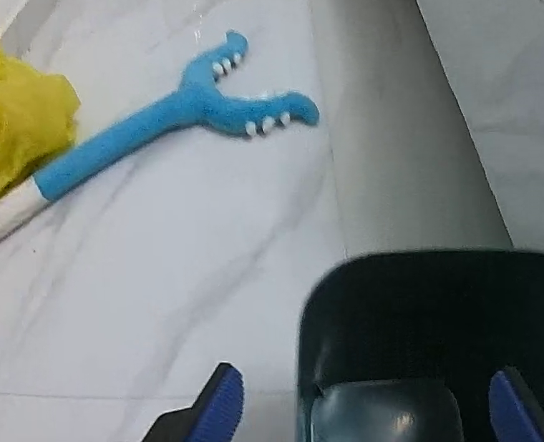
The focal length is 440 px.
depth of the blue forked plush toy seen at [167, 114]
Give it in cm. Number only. 68.2
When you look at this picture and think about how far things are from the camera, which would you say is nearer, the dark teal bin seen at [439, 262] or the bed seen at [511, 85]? dark teal bin
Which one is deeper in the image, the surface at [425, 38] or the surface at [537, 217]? surface at [425, 38]
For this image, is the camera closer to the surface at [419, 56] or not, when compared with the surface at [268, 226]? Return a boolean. false
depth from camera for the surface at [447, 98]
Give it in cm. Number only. 75.1
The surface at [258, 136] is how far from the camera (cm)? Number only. 70.3
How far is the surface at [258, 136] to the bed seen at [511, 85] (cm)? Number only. 41.9
